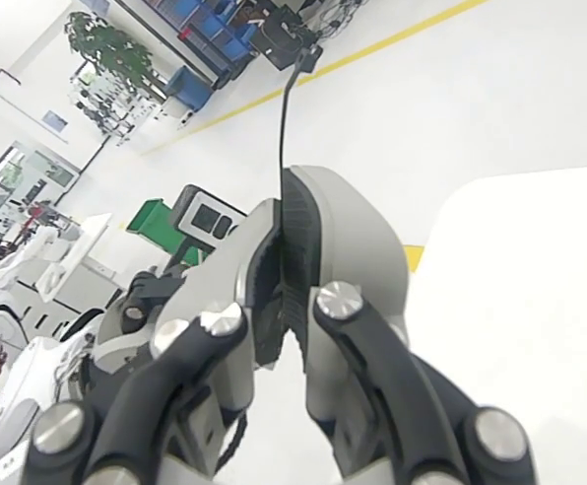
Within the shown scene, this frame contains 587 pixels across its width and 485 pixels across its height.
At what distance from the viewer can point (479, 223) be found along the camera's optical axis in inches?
20.28

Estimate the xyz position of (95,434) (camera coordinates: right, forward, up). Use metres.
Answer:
(-0.032, 0.074, -0.030)

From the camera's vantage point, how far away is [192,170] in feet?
13.180

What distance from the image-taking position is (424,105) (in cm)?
199.4

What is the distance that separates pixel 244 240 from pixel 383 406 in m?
0.055

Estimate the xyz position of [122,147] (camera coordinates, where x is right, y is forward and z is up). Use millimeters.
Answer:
(-2555, 6325, 1446)

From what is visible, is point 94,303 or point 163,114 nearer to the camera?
point 94,303

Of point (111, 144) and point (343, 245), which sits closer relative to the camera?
point (343, 245)

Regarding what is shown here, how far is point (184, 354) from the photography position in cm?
8.3

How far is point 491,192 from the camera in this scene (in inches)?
20.78

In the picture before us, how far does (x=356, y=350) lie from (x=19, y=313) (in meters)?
2.990

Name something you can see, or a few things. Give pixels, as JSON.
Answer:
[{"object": "zip tie", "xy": [284, 132]}]

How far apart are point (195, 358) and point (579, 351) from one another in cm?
38.4

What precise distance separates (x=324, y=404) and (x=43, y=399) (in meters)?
0.253

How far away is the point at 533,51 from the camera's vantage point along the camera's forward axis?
5.496ft

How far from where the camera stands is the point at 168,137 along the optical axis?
5376 millimetres

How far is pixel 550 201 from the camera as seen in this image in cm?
46.7

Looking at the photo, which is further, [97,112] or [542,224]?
[97,112]
